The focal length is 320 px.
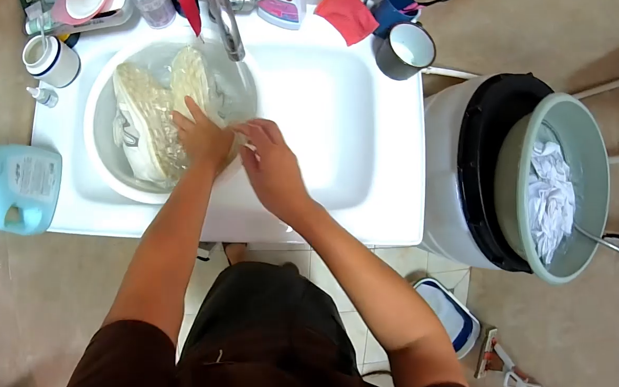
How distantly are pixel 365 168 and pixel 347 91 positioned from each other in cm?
17.1

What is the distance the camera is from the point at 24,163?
0.37 m

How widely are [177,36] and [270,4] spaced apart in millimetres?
201

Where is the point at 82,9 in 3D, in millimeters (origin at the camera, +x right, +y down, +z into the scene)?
(-376, -327, 385)

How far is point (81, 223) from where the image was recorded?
0.58 metres

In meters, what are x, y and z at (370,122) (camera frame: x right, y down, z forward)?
(0.122, -0.138, 0.620)

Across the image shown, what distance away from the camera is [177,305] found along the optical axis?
0.34m

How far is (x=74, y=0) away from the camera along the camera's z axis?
0.38 metres

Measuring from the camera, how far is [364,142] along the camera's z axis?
632 mm

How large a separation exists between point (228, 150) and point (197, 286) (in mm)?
749

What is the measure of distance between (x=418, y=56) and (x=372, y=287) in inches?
19.33

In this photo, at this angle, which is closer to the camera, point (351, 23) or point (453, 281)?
point (351, 23)

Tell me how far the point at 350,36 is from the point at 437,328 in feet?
1.76

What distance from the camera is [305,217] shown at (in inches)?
15.32

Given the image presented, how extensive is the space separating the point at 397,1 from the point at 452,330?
1632 millimetres

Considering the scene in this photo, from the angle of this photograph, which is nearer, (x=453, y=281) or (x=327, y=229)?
(x=327, y=229)

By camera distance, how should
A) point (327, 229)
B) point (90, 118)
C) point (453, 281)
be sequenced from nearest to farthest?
point (327, 229)
point (90, 118)
point (453, 281)

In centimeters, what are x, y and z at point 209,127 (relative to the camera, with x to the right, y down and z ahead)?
(-17.4, -11.8, 54.2)

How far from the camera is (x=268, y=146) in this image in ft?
1.30

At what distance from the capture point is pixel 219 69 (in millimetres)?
642

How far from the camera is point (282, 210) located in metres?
0.39

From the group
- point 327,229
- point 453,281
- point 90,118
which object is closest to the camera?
point 327,229
